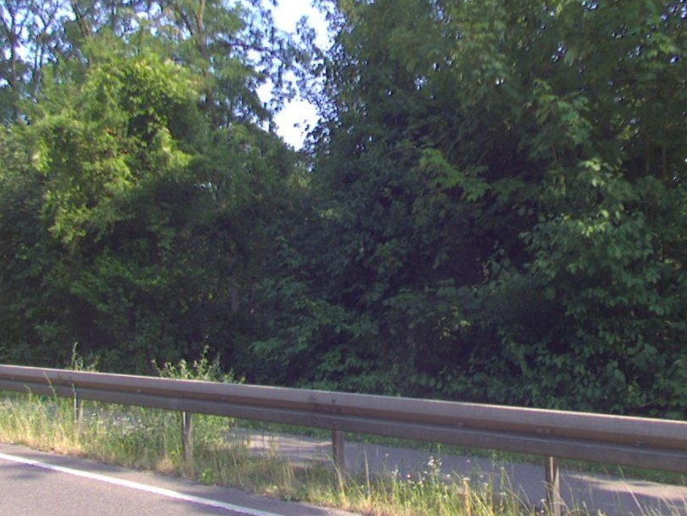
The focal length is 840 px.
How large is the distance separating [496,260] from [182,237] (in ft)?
17.1

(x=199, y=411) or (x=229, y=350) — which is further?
(x=229, y=350)

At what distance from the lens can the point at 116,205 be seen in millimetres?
14303

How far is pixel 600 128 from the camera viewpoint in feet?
29.5

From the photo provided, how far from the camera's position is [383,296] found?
13037 mm

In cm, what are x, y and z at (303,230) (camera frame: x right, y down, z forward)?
(-69, -46, 1446)

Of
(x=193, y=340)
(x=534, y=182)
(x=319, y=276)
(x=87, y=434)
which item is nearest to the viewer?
(x=87, y=434)

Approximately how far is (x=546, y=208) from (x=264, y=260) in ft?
22.4

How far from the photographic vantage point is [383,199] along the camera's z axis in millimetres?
11426

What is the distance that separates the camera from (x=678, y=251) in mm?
9404

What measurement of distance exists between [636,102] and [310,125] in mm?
5945

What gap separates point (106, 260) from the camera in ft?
53.7

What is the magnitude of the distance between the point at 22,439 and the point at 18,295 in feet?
30.9

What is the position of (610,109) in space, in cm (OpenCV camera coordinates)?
(299, -161, 954)

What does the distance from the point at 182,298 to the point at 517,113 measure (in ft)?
26.2

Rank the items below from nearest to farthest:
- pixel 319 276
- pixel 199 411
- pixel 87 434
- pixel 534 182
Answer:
pixel 199 411, pixel 87 434, pixel 534 182, pixel 319 276

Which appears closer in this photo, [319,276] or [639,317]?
[639,317]

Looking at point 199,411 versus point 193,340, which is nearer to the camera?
point 199,411

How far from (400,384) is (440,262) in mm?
2315

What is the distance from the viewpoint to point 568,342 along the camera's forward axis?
9668mm

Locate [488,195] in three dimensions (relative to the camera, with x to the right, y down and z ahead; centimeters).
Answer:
(161, -67, 941)

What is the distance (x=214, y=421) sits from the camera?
846 centimetres

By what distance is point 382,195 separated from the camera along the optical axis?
11787 millimetres
